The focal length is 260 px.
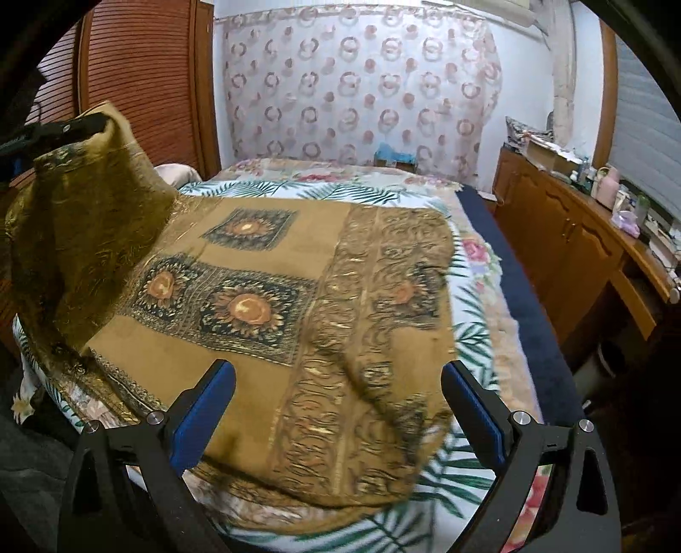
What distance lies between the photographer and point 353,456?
0.437 ft

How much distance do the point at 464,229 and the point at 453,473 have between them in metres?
0.977

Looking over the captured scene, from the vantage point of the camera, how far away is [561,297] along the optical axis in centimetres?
97.6

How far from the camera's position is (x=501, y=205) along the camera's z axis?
5.621 ft

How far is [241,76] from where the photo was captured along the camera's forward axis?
1.683 meters

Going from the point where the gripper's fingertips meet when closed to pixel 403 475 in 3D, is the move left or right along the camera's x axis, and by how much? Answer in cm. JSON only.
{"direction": "right", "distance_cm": 3.4}

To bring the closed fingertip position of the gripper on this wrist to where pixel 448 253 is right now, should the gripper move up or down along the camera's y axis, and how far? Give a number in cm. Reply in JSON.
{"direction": "up", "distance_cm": 7.0}

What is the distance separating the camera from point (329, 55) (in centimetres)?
151.6

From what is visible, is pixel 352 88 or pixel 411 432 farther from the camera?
pixel 352 88

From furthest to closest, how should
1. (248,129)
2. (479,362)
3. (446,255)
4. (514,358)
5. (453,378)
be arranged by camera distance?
1. (248,129)
2. (514,358)
3. (446,255)
4. (479,362)
5. (453,378)

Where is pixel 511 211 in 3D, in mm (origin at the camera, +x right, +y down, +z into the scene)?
(1199, -515, 1557)

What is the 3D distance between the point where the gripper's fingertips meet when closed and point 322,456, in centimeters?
6.3

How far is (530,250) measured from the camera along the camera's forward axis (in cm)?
129.4

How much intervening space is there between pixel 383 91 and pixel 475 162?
36.54 inches

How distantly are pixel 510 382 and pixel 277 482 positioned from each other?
53.0 centimetres

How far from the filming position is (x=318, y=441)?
14.0 centimetres

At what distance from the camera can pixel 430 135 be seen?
179.6 cm

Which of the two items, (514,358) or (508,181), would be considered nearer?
(514,358)

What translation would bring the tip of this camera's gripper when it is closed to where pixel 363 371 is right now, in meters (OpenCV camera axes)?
(0.015, 0.021, 0.042)

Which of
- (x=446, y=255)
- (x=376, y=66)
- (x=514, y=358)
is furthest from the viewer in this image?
(x=376, y=66)

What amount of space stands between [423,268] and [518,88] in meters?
2.332

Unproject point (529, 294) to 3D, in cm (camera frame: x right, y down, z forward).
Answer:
(59.4, 2.8, 69.1)

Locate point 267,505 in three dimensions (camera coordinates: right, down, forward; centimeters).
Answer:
(-4.3, 13.3, 11.7)

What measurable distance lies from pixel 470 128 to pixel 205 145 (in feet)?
6.202

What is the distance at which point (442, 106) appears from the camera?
1628 millimetres

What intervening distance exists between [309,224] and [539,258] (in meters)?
1.450

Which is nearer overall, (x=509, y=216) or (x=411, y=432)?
(x=411, y=432)
